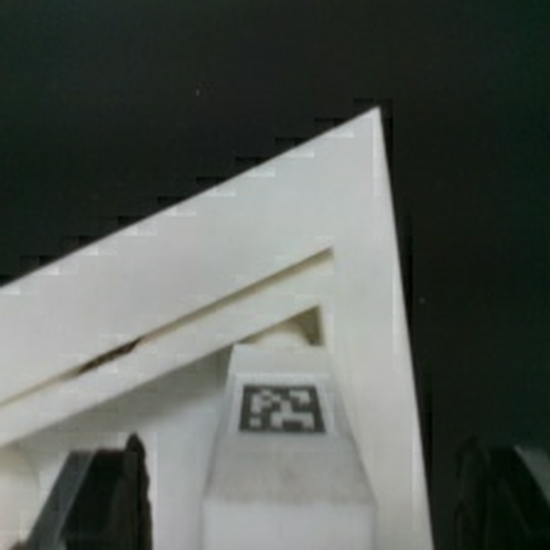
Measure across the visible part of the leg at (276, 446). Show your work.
True size ≈ 2.9 cm
Opposite edges: (214, 446), (354, 446)
Apparent size = 354 - 214 = 140 px
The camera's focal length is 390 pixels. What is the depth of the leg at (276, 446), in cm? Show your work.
Depth = focal length · true size / apparent size = 390 · 2.9 / 140 = 8.1 cm
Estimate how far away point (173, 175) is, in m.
0.150
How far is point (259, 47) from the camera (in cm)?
14.6
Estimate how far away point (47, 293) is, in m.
0.124
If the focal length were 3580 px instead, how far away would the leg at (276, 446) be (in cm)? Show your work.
Depth = focal length · true size / apparent size = 3580 · 2.9 / 140 = 74.2 cm
